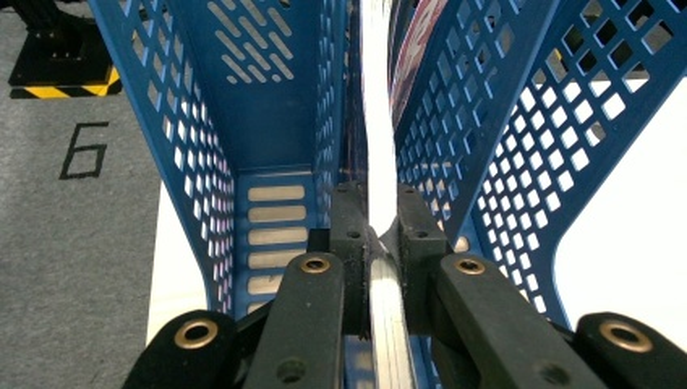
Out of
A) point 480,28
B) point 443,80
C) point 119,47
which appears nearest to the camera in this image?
point 119,47

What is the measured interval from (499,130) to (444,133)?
0.216ft

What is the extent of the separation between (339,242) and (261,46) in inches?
7.93

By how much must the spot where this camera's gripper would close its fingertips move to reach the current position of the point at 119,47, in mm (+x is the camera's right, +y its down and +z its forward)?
(-92, -62, 15)

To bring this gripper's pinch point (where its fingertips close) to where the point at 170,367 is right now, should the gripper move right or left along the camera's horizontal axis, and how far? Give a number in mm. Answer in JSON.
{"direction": "left", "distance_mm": 35}

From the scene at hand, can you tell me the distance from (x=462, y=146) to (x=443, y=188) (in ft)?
0.148

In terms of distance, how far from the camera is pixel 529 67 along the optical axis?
6.02 inches

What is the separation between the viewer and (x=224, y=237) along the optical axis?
0.289 metres

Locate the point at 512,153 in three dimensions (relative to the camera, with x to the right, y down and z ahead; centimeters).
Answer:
(14.5, -3.5, 30.0)

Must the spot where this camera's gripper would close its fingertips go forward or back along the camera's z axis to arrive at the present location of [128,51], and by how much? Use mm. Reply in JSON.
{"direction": "forward", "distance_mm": 23}

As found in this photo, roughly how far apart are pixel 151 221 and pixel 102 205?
15.7cm

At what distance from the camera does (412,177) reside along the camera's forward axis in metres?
0.312

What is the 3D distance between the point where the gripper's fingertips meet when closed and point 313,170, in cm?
27.1

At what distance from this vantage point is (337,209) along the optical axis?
95 millimetres

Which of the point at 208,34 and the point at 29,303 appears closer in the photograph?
the point at 208,34

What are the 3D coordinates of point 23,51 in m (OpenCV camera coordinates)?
(-1.105, -0.496, 1.209)

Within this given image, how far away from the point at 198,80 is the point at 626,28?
0.853ft

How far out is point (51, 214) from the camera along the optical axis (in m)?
0.997

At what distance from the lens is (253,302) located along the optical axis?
321 mm

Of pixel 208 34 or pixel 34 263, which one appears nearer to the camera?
pixel 208 34

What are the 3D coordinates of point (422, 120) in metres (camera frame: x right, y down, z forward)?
(0.063, -0.059, 0.281)

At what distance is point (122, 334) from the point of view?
872 millimetres

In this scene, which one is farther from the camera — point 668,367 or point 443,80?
point 443,80

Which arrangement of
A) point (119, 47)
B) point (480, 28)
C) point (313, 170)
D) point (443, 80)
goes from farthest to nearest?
point (313, 170)
point (443, 80)
point (480, 28)
point (119, 47)

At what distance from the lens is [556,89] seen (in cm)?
24.7

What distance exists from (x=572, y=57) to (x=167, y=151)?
255 mm

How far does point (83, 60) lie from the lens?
1213 mm
